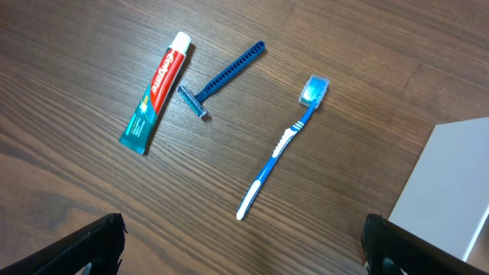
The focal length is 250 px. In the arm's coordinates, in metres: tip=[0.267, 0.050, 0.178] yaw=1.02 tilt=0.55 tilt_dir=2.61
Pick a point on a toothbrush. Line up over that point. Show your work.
Toothbrush: pixel (316, 80)
Where the gripper would land: (245, 183)
Gap right in the image ≈ 0.080 m
Gap up in the image ≈ 0.117 m
Image right, in the arm's axes = (cos(yaw), sin(yaw)) = (cos(1.02), sin(1.02)) = (0.523, 0.852)
Image up, in the arm's axes = (-sin(yaw), cos(yaw)) = (-0.852, 0.523)
Move = gap right · image right + gap up · image up = 0.080 · (0.523, 0.852) + 0.117 · (-0.852, 0.523) = (-0.058, 0.129) m
New position = tip + move = (0.267, 0.050) + (-0.058, 0.129) = (0.209, 0.179) m
Length of the move = √((-0.058)² + 0.129²) = 0.141 m
Lined up before the move (within 0.02 m)? 0.141 ≥ 0.02, so no
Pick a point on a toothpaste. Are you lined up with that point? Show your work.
Toothpaste: pixel (134, 137)
Where the gripper would land: (245, 183)
Gap right in the image ≈ -0.126 m
Gap up in the image ≈ 0.050 m
Image right, in the arm's axes = (cos(yaw), sin(yaw)) = (cos(1.02), sin(1.02)) = (0.523, 0.852)
Image up, in the arm's axes = (-sin(yaw), cos(yaw)) = (-0.852, 0.523)
Move = gap right · image right + gap up · image up = -0.126 · (0.523, 0.852) + 0.050 · (-0.852, 0.523) = (-0.108, -0.081) m
New position = tip + move = (0.267, 0.050) + (-0.108, -0.081) = (0.159, -0.031) m
Length of the move = √((-0.108)² + (-0.081)²) = 0.135 m
Lined up (within 0.02 m)? 0.135 ≥ 0.02, so no
